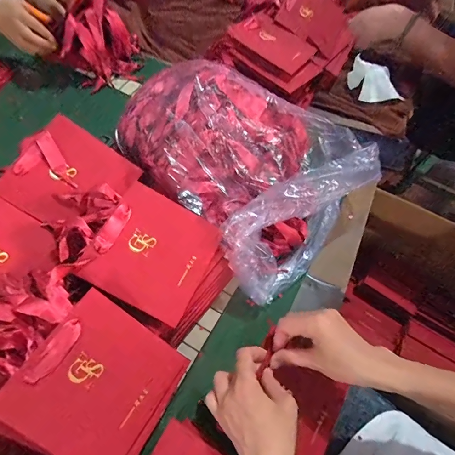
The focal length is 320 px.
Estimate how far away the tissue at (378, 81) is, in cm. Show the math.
Endpoints: (355, 57), (404, 100)
Real size: about 14.7 cm
Size in the image = sqrt((404 - 355)^2 + (100 - 57)^2) = 65 px
Distance from the camera = focal length * real size / size in the image = 320 * 14.7 / 65 = 72.4 cm
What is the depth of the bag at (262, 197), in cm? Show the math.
Endpoints: (131, 97), (324, 244)
Real size: about 38.8 cm
Size in the image = sqrt((324 - 131)^2 + (244 - 97)^2) = 243 px
Distance from the camera = focal length * real size / size in the image = 320 * 38.8 / 243 = 51.1 cm
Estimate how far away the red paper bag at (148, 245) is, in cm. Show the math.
Endpoints: (123, 196), (216, 250)
Real size: about 13.8 cm
Size in the image = sqrt((216 - 123)^2 + (250 - 196)^2) = 108 px
Distance from the camera = focal length * real size / size in the image = 320 * 13.8 / 108 = 40.9 cm
